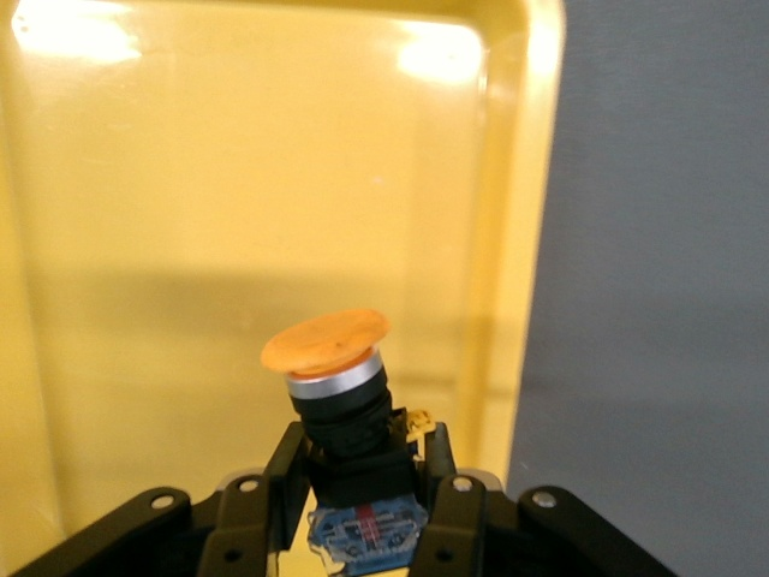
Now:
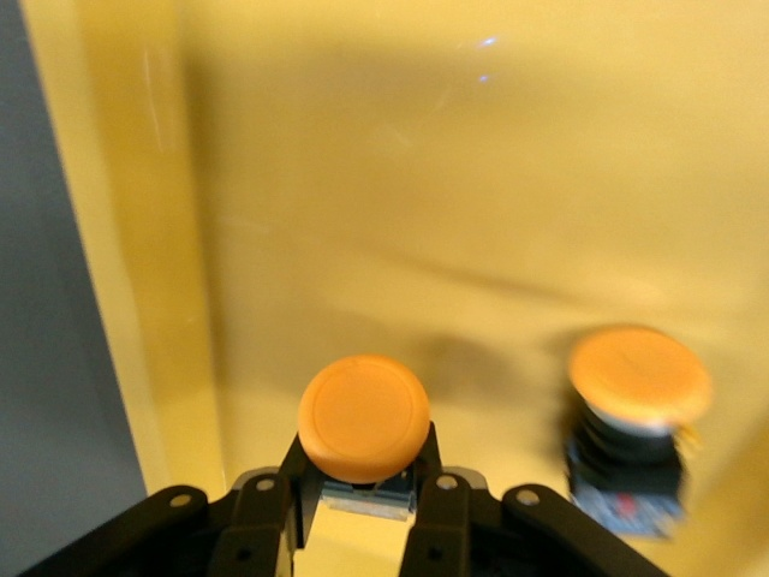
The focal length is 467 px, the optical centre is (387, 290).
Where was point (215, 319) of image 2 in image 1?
[30, 307]
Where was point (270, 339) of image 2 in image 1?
[83, 318]
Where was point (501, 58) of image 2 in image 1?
[208, 64]
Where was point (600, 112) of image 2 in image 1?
[278, 89]
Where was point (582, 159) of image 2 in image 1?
[277, 122]
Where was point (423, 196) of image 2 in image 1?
[180, 166]
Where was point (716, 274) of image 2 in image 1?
[390, 188]
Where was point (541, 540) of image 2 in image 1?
on the gripper
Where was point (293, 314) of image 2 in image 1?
[99, 287]
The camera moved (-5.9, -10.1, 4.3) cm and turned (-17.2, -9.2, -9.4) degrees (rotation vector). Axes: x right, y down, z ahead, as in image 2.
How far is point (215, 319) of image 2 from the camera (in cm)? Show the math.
Match in image 1: (30, 307)
Lens distortion: small
With the camera's turn undone = (30, 307) rotated by (17.2, 9.2, 9.4) degrees = (135, 119)
Shift in y = 119 - 319 = -200 px
Pixels from centre = 119 - 290 = -171 px
Depth = (focal length · move down - pixels from centre · move ahead) / shift = (467 · (-10.1) - (-171) · 4.3) / (-200) = (-4716.7 - (-735.3)) / (-200) = -3981.4 / (-200) = 19.9 cm
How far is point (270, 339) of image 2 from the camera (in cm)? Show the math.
Match in image 1: (83, 318)
Lens distortion: small
With the camera's turn undone = (83, 318) rotated by (17.2, 9.2, 9.4) degrees = (181, 137)
Shift in y = 137 - 339 = -202 px
Pixels from centre = 137 - 290 = -153 px
Depth = (focal length · move down - pixels from centre · move ahead) / shift = (467 · (-10.1) - (-153) · 4.3) / (-202) = (-4716.7 - (-657.9)) / (-202) = -4058.8 / (-202) = 20.1 cm
